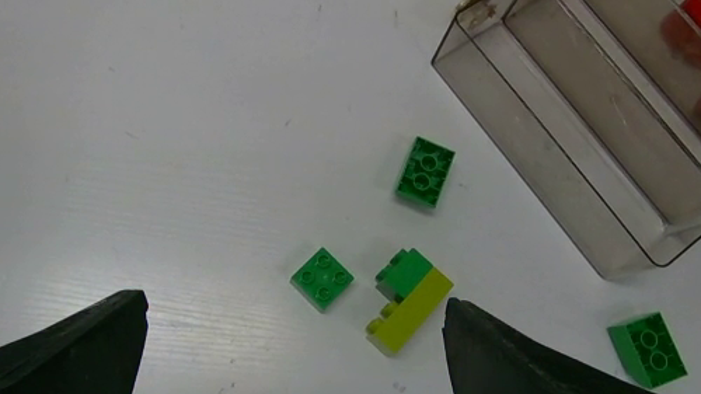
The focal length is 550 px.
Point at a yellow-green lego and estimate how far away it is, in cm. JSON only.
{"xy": [390, 331], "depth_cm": 36.5}
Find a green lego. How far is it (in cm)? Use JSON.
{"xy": [642, 342], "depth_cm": 38.7}
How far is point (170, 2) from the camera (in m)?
0.434
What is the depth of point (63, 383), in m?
0.103
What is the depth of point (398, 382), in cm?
38.5
